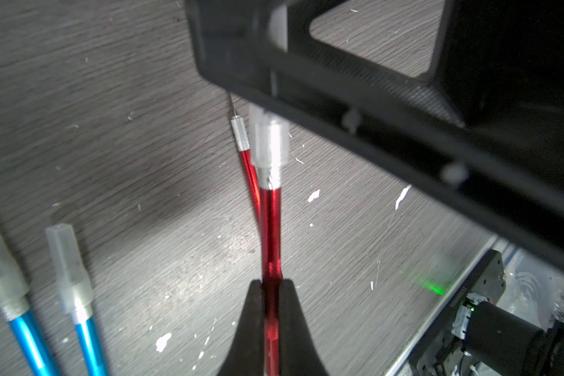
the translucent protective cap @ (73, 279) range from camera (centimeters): 10.9
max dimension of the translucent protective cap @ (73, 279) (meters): 0.041
